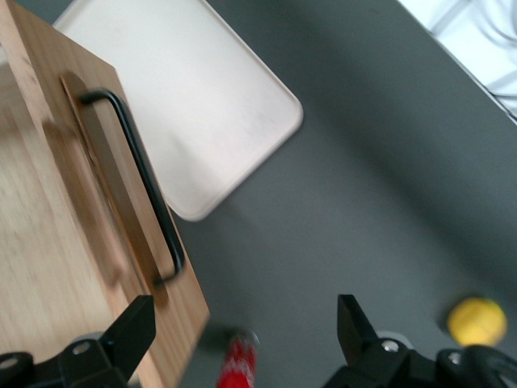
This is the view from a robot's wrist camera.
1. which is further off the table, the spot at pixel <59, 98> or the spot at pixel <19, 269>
spot at pixel <59, 98>
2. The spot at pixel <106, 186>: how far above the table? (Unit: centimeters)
32.3
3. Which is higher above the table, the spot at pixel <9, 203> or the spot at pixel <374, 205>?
spot at pixel <9, 203>
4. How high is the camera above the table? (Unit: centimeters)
51.2
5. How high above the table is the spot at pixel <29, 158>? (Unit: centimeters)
23.4
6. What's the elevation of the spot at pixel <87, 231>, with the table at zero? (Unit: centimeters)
35.0
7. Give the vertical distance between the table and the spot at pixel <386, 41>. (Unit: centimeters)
0.0
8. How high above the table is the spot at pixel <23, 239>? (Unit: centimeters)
23.4
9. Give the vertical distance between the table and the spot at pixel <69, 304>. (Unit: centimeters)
24.0
